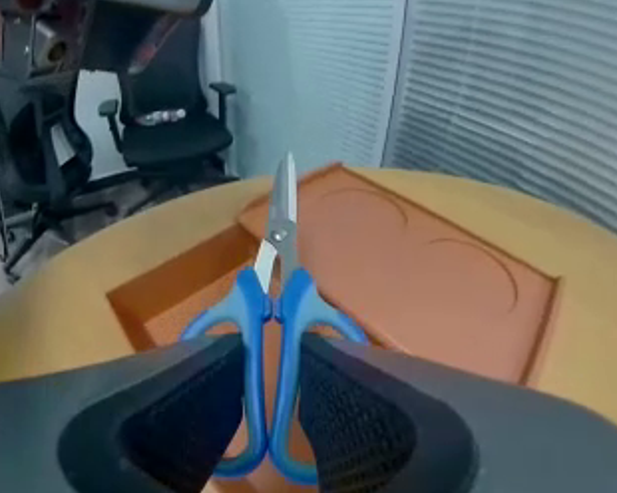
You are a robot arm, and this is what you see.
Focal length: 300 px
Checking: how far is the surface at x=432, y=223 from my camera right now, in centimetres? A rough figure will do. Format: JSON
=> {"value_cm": 28}
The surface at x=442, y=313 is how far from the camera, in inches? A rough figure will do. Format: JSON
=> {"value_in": 8}
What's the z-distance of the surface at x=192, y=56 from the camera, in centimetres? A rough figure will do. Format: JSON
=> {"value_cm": 121}
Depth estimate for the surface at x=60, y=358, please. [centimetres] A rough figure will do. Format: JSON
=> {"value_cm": 21}
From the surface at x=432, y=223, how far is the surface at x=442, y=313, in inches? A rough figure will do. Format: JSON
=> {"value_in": 4}
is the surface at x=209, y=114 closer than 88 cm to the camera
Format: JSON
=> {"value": false}
